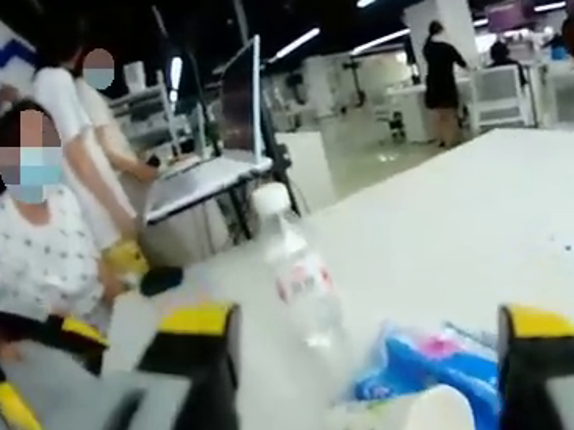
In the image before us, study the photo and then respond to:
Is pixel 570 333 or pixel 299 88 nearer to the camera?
pixel 570 333

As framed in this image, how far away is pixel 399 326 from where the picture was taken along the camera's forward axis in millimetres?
326

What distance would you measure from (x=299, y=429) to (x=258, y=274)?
31.8 cm

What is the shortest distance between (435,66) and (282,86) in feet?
9.406

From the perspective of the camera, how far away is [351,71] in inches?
210.74

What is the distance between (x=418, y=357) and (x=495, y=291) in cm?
15.6

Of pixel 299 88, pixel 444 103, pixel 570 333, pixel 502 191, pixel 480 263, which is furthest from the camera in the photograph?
pixel 299 88

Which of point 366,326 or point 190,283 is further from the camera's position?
point 190,283

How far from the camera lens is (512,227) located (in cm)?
39.5

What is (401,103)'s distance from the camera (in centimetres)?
407.5

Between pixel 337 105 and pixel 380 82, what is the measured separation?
0.886 meters

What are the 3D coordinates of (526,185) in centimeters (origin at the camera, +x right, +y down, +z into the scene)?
(44.3, -4.3, 49.2)

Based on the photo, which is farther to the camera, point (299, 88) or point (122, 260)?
point (299, 88)

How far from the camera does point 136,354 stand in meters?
0.411

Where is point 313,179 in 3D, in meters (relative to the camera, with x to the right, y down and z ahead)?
(0.174, -0.236, 2.137)

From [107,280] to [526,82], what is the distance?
10.457ft

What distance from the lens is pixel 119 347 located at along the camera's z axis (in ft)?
1.427

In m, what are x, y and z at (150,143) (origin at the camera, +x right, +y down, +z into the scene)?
(-2.197, -1.031, 4.788)

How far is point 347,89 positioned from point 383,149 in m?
1.615

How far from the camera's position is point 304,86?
5.235m

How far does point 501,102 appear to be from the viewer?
85.93 inches

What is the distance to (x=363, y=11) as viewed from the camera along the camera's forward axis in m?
5.013

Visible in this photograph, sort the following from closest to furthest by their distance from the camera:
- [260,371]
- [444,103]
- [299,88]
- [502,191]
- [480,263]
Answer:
[260,371]
[480,263]
[502,191]
[444,103]
[299,88]
